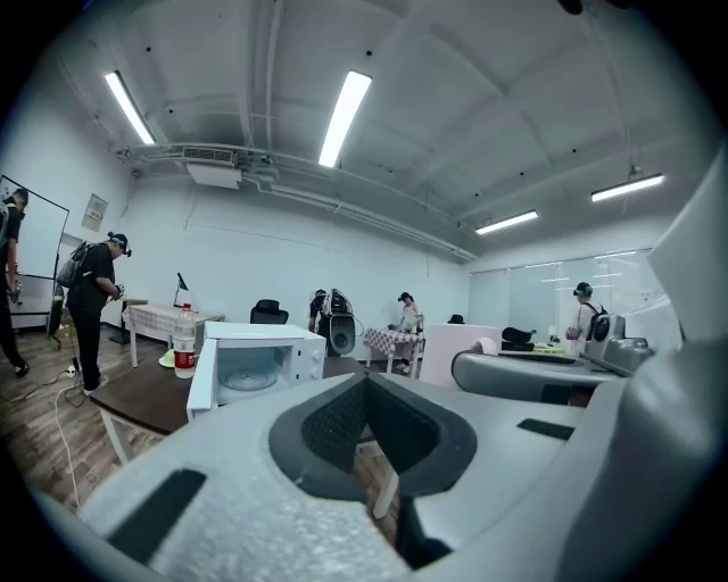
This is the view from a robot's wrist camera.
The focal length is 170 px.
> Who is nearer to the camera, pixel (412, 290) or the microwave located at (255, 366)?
The microwave located at (255, 366).
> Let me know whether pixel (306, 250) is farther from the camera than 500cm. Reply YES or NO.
NO.
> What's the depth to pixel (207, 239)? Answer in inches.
86.4in.
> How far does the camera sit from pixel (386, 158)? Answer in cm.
254.4cm.
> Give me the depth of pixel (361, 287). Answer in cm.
323.4cm.
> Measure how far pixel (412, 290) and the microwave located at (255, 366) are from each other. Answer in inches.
133.9in.
